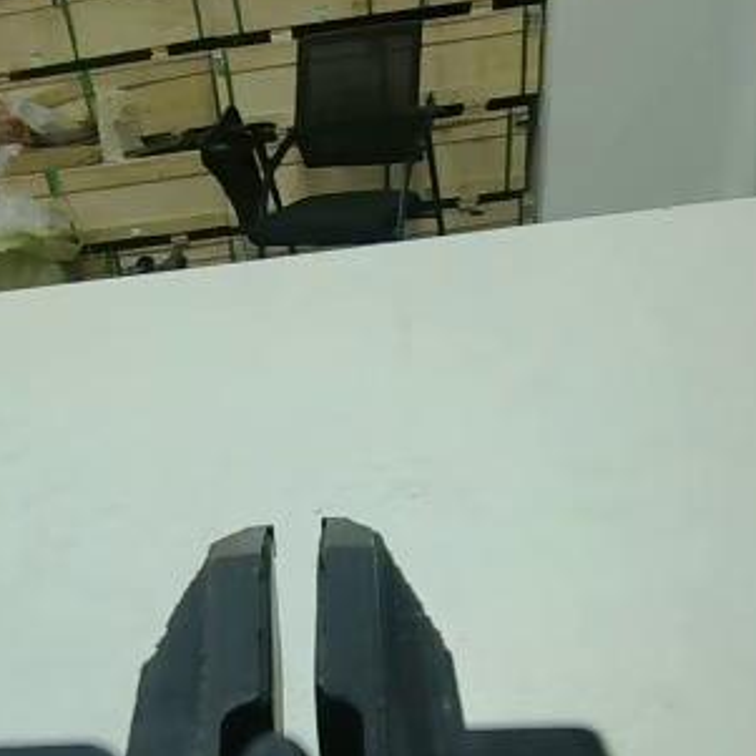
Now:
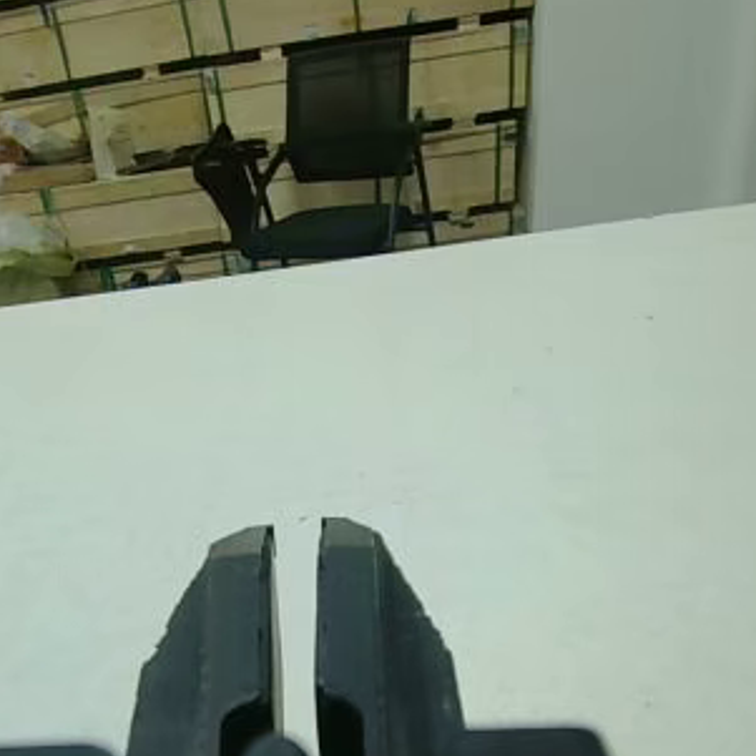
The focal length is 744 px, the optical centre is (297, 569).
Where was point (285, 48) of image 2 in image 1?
[295, 31]
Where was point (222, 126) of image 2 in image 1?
[230, 109]
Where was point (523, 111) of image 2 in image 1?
[535, 98]
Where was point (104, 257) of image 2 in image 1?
[110, 241]
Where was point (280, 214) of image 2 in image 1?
[287, 199]
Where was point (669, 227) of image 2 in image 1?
[683, 219]
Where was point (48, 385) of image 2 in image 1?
[56, 371]
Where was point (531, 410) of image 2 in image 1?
[542, 404]
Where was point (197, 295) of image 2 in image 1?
[203, 281]
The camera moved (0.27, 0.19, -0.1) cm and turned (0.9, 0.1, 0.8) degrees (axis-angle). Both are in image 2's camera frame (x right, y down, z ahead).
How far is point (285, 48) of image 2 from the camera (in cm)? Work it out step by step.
Same point in image 1: (295, 31)
Lens distortion: small
Corrected for the turn = (295, 31) rotated by (-0.9, -0.1, -0.8) degrees = (286, 49)
Disparity in x = 286 - 285 = 1 px, too small to triangulate
Estimated depth ~ 246.6 cm
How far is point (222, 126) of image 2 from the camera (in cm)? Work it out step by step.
Same point in image 1: (230, 109)
Lens distortion: small
Corrected for the turn = (230, 109) rotated by (-0.9, -0.1, -0.8) degrees = (223, 126)
Disparity in x = 223 - 222 = 1 px, too small to triangulate
Estimated depth ~ 255.7 cm
